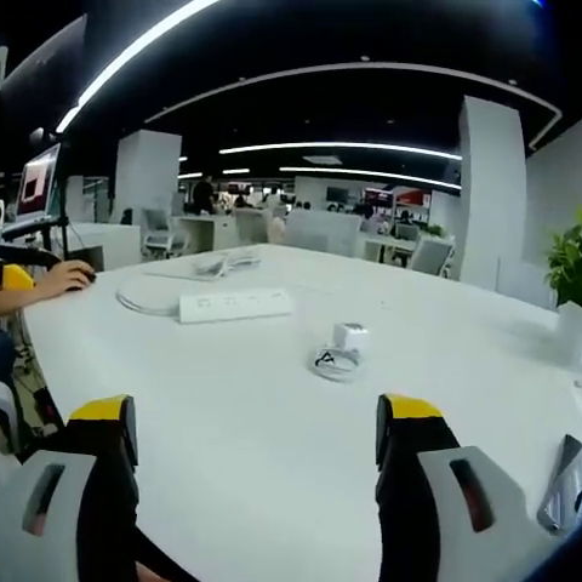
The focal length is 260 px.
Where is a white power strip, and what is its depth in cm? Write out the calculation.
Location: (250, 303)
Edges: (180, 311), (291, 299)
Size in pixels = sqrt((291 - 180)^2 + (311 - 299)^2) = 112 px
Physical size: about 20.1 cm
Distance = focal length * physical size / size in pixels = 260 * 20.1 / 112 = 46.7 cm
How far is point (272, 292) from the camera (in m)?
0.483
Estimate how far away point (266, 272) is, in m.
0.755
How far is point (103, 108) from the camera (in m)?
3.037
